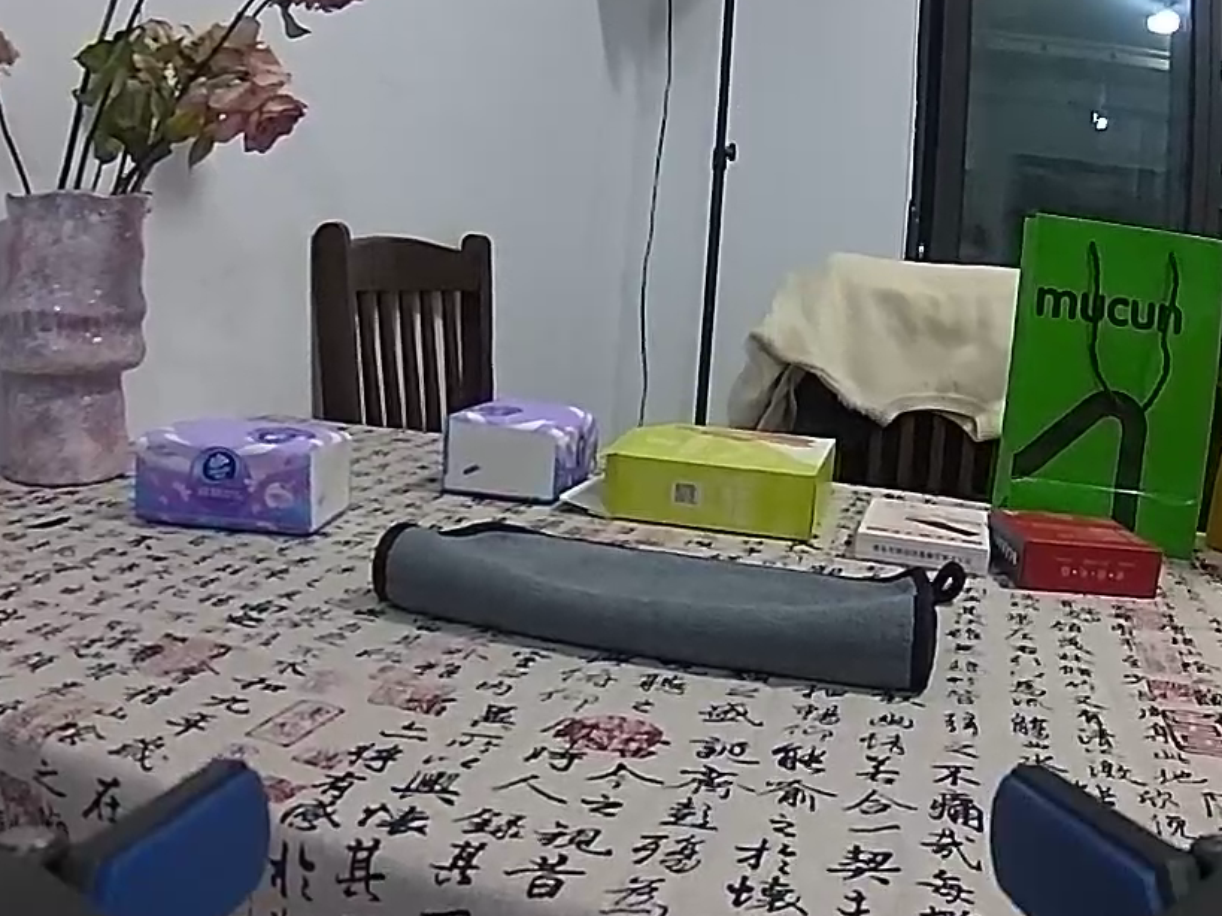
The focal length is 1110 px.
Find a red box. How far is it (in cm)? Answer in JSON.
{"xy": [1040, 549], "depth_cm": 72.2}
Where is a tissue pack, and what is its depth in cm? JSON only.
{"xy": [243, 475], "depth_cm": 71.1}
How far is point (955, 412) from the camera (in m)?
1.691
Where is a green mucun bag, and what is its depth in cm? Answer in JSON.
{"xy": [1115, 340], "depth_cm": 83.0}
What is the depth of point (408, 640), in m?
0.545
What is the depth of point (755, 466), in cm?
82.8
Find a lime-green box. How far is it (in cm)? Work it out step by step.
Location: (675, 475)
Opposite edges: (605, 466), (830, 491)
Span in the image = sqrt((830 - 605)^2 + (491 - 466)^2) = 226 px
True span ≈ 17.1 cm
Depth = focal length * true span / span in the image = 1110 * 17.1 / 226 = 84.0 cm
